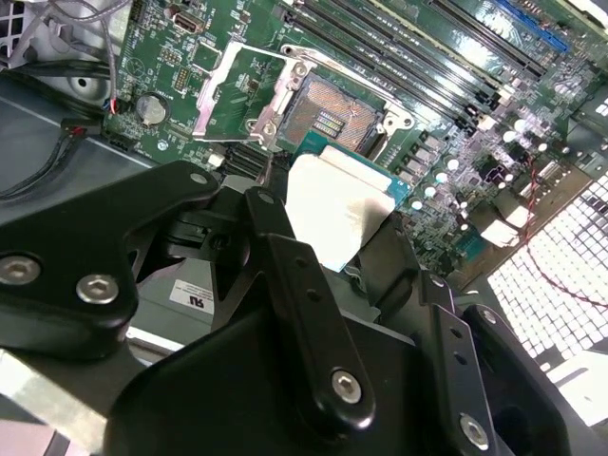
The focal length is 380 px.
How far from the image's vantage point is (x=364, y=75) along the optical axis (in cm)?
24.4

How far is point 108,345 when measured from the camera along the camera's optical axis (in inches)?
2.41

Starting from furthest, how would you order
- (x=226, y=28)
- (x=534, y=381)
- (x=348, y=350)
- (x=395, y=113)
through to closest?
(x=395, y=113) → (x=226, y=28) → (x=534, y=381) → (x=348, y=350)

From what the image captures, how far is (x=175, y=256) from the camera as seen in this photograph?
0.103 meters

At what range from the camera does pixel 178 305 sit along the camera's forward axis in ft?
0.673

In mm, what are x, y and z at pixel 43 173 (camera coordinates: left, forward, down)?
(151, 216, -31)

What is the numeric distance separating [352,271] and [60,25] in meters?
0.274

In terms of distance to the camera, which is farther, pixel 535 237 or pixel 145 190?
pixel 535 237

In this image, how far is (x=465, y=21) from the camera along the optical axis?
223 mm

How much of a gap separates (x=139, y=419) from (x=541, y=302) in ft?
0.850

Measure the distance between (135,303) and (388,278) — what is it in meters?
0.090

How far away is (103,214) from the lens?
7.8 cm

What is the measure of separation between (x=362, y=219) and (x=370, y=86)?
11.6 cm

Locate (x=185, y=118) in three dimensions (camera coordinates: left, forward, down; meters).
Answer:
(0.084, 0.267, -0.077)

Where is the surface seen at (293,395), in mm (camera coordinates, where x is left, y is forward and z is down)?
(2, 64, 29)

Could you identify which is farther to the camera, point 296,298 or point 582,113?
point 582,113

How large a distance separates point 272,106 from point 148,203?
7.18 inches

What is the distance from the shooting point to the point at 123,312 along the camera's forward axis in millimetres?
62

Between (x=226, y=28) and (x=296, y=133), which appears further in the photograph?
(x=296, y=133)

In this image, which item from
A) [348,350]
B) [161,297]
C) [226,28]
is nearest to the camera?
[348,350]

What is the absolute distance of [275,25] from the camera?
0.231 m

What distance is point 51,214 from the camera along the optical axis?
0.072 meters

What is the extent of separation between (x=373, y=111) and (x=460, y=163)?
0.078m
